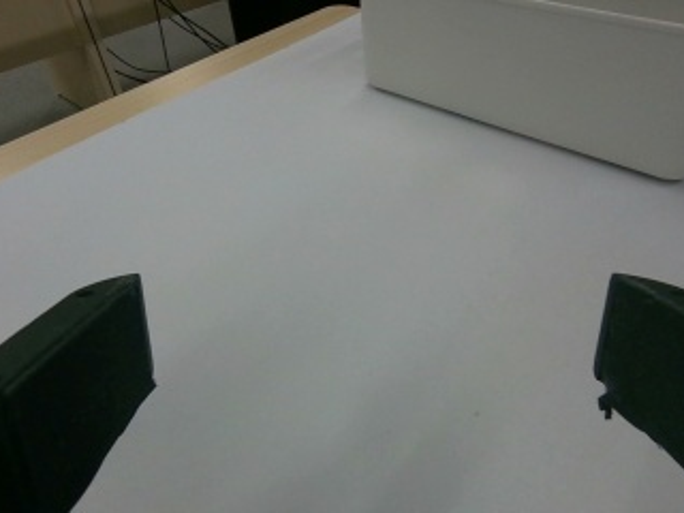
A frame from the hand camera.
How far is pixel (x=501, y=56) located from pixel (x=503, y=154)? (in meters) ~0.068 m
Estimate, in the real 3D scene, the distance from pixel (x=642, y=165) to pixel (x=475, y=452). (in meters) ~0.235 m
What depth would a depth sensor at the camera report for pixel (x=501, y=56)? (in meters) ~0.323 m
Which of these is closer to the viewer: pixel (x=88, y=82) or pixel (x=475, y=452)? pixel (x=475, y=452)
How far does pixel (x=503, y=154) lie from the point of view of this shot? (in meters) ~0.342 m
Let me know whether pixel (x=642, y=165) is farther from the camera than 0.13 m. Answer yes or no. yes
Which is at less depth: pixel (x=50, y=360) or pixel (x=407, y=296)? pixel (x=50, y=360)
